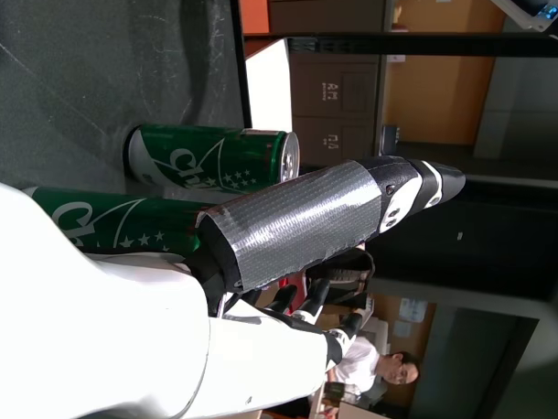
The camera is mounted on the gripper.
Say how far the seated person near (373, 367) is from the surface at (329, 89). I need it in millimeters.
1811 mm
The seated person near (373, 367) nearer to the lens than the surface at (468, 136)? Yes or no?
Yes
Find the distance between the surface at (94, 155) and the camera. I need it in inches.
10.2 in
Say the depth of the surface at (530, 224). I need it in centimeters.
285.4 cm
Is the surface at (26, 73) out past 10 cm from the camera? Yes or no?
Yes
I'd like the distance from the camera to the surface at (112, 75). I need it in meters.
0.266 m
